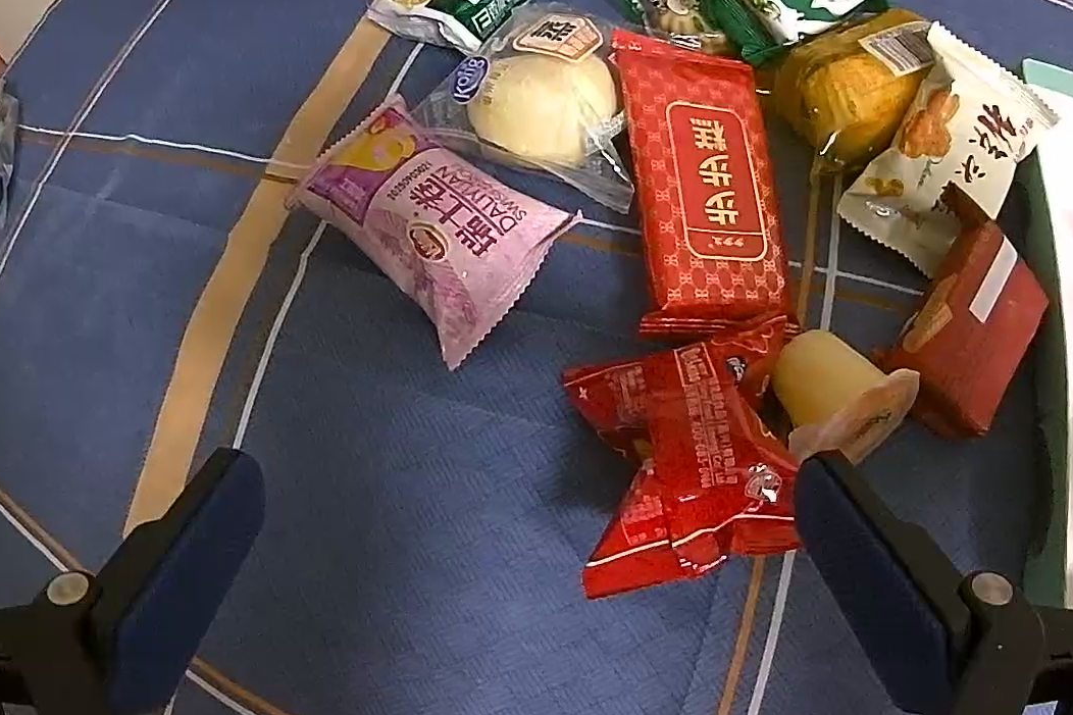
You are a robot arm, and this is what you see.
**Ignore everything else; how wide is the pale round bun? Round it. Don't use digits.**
five centimetres

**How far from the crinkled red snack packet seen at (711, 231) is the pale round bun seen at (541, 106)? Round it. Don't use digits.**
seven centimetres

